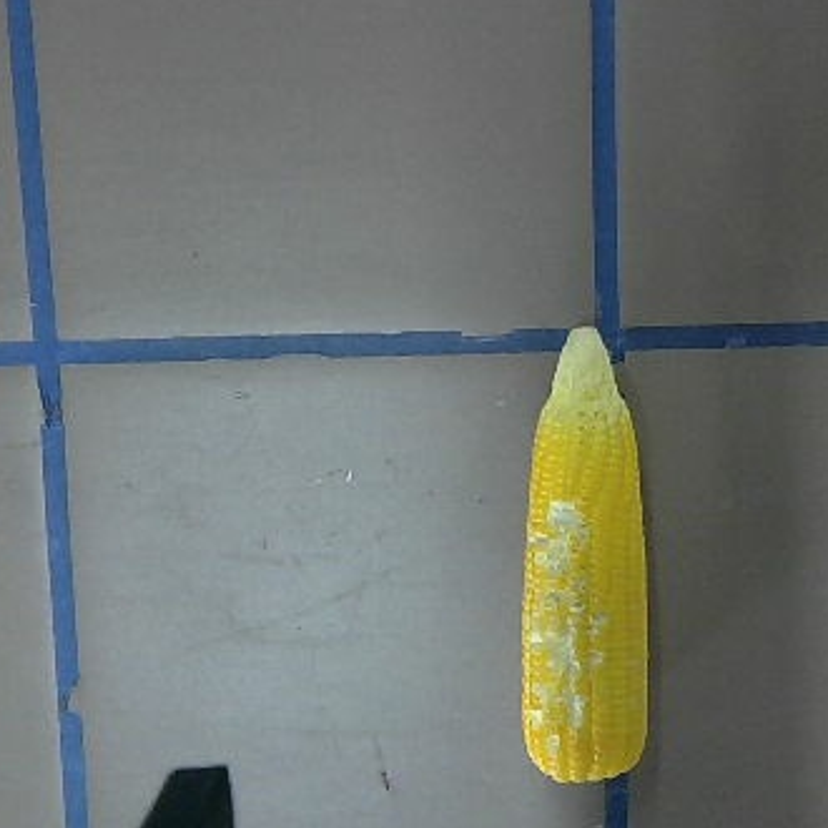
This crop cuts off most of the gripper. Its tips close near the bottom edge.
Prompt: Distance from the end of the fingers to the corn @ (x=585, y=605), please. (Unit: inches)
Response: I'd put it at 12.5in.

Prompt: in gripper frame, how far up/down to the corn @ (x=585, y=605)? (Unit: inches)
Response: Move 2.8in down.

